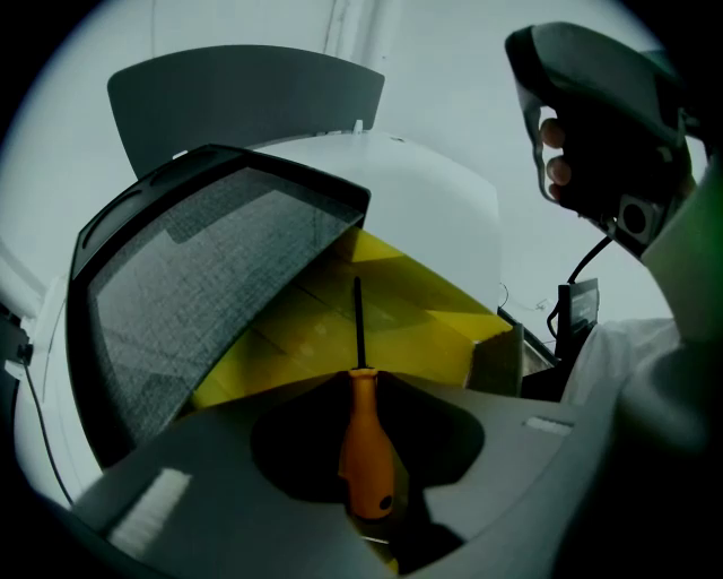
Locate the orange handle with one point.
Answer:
(366, 446)

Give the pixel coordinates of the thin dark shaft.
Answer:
[358,321]

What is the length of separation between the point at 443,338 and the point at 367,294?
7.9cm

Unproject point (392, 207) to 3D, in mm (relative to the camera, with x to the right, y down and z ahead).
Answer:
(47, -123, 245)

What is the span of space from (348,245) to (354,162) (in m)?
0.302

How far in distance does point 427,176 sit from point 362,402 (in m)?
0.473

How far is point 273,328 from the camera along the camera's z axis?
0.393 feet

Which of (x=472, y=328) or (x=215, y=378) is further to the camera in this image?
(x=472, y=328)

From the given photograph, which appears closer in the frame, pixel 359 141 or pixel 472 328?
pixel 472 328

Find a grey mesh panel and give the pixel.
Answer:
(192, 283)

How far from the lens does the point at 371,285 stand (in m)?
0.158

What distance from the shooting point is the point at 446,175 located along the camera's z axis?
1.388 feet

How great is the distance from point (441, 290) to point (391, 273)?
1.69 inches

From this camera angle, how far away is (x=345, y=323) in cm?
13.4

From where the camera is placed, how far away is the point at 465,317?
0.131 metres

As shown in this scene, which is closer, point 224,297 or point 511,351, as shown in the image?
point 224,297

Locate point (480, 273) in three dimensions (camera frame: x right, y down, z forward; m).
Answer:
(0.161, -0.020, 0.203)

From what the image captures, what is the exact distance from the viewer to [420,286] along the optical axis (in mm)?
135

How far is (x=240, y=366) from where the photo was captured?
0.329ft

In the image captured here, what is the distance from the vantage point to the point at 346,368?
11.7cm
